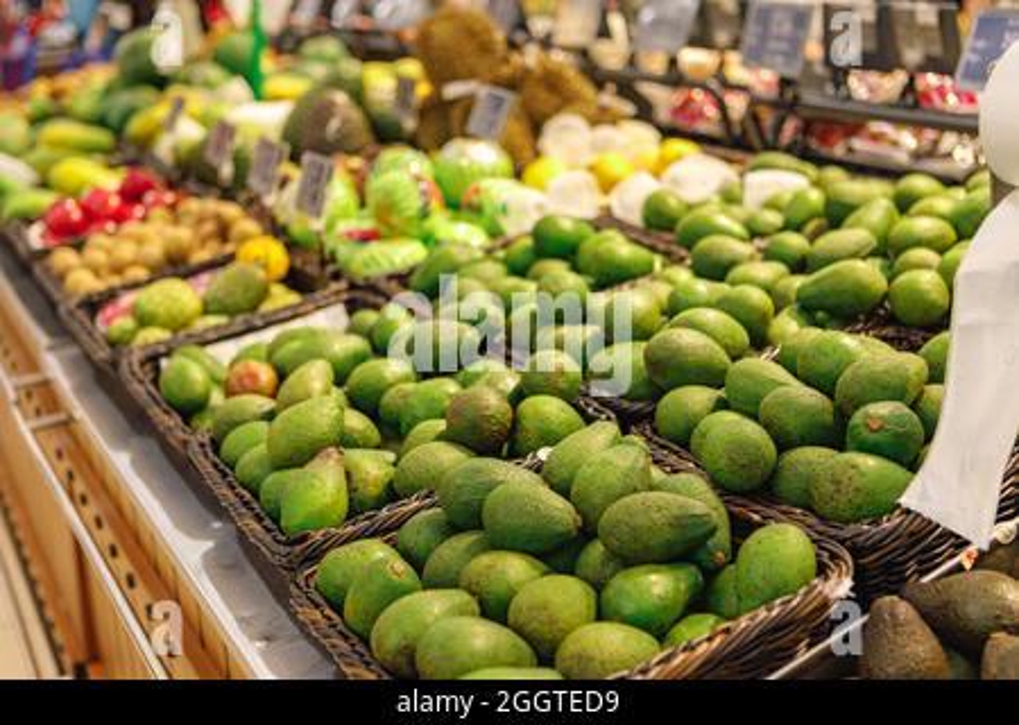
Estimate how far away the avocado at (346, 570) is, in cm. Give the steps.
Endpoints: (321, 594), (381, 539)
Real span ~ 10.7 cm
Span in the image = sqrt((381 - 321)**2 + (594 - 539)**2) = 81 px
Focal length ~ 1160 px
Depth = focal length * real span / span in the image = 1160 * 10.7 / 81 = 153.2 cm
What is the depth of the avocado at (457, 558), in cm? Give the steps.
Endpoints: (479, 531), (428, 587)
Real span ~ 9.6 cm
Span in the image = sqrt((479 - 428)**2 + (587 - 531)**2) = 76 px
Depth = focal length * real span / span in the image = 1160 * 9.6 / 76 = 146.5 cm
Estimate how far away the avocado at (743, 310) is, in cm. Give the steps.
Endpoints: (719, 292), (767, 342)
Real span ~ 11.8 cm
Span in the image = sqrt((767 - 719)**2 + (342 - 292)**2) = 69 px
Depth = focal length * real span / span in the image = 1160 * 11.8 / 69 = 198.4 cm
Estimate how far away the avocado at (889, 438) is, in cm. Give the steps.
Endpoints: (847, 421), (924, 444)
Real span ~ 10.4 cm
Span in the image = sqrt((924 - 847)**2 + (444 - 421)**2) = 80 px
Depth = focal length * real span / span in the image = 1160 * 10.4 / 80 = 150.8 cm
